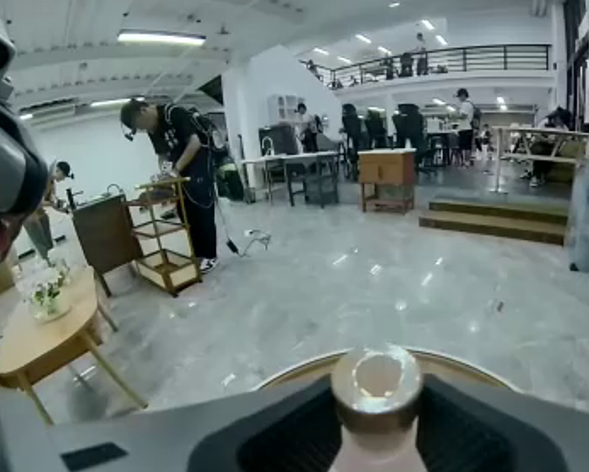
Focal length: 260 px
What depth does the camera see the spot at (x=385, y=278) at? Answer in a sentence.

The estimated depth of the spot at (x=385, y=278) from the camera is 1.57 metres.

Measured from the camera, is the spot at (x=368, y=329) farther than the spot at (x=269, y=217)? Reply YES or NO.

NO

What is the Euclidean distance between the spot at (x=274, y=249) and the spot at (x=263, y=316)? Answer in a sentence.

The straight-line distance between the spot at (x=274, y=249) and the spot at (x=263, y=316) is 1.01 metres.

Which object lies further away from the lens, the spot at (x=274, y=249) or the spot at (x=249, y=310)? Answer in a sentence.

Between the spot at (x=274, y=249) and the spot at (x=249, y=310), the one lying at greater depth is the spot at (x=274, y=249).

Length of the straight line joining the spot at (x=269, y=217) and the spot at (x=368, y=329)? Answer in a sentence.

A string stretched from the spot at (x=269, y=217) to the spot at (x=368, y=329) would measure 2.63 metres.

